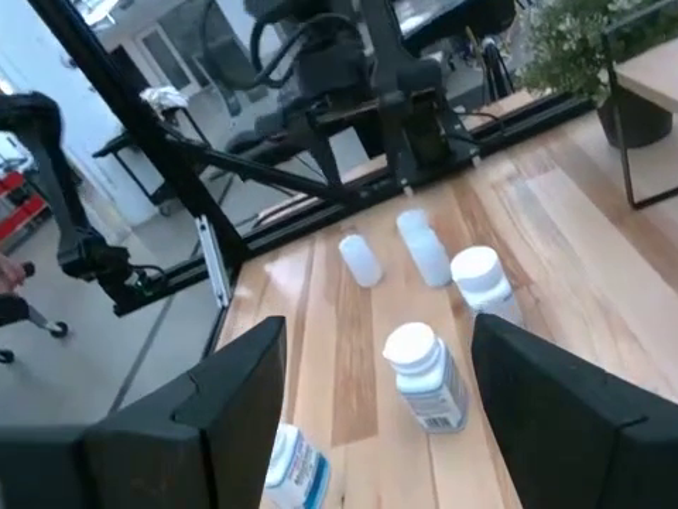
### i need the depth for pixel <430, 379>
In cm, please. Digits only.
33.8

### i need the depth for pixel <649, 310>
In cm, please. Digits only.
36.8

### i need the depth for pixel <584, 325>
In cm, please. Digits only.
38.5

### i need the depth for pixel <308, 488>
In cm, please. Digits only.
35.9

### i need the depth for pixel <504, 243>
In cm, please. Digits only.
51.7

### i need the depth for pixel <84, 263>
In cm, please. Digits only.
77.3

